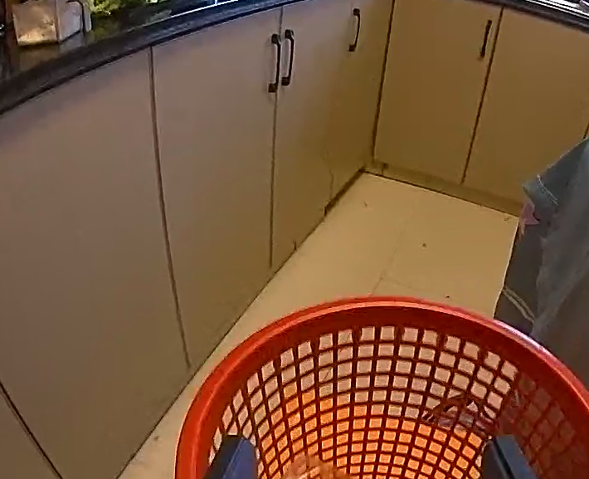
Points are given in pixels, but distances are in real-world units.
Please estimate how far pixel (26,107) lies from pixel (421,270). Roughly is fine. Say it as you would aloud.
One hundred twenty centimetres
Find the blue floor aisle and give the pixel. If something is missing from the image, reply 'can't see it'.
can't see it
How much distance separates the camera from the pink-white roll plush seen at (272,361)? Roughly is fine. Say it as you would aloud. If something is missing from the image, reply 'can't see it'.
can't see it
